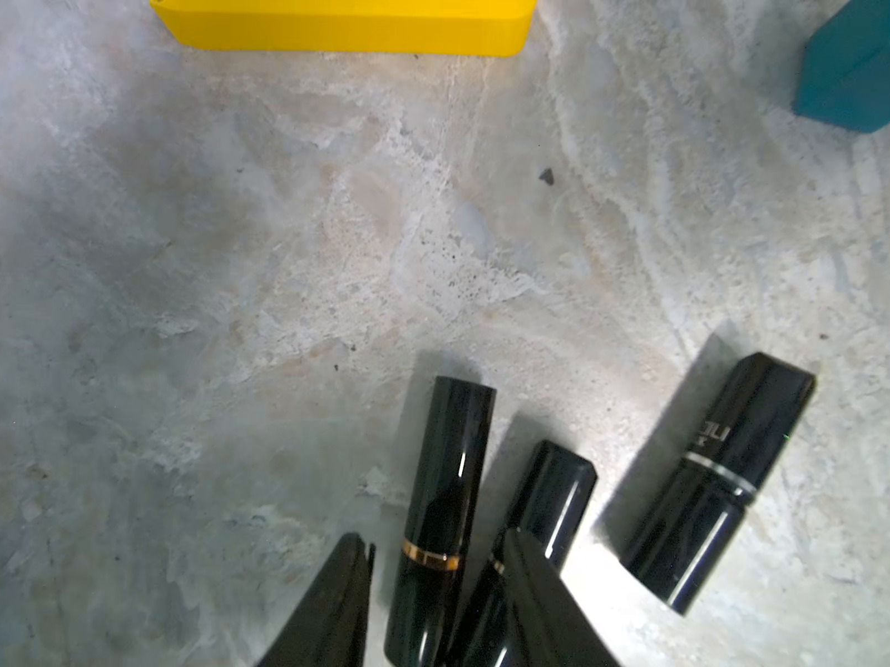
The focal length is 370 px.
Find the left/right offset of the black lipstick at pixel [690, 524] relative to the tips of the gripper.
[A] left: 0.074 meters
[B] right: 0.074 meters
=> [B]
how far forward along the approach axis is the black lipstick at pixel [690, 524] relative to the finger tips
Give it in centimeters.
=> 1.3 centimeters
